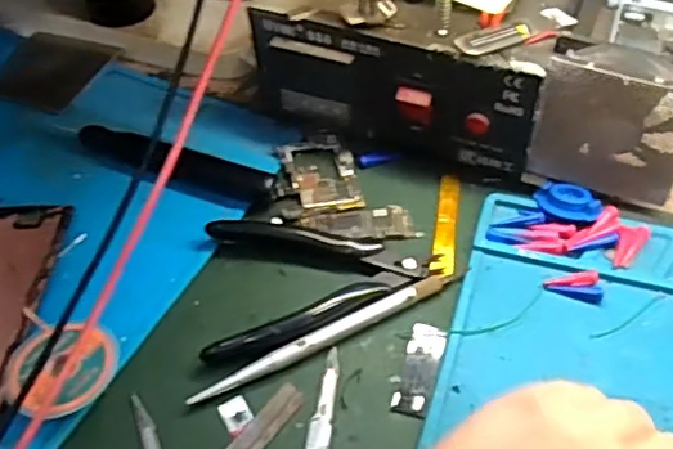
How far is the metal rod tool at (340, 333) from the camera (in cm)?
34.3
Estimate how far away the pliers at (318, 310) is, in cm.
36.4
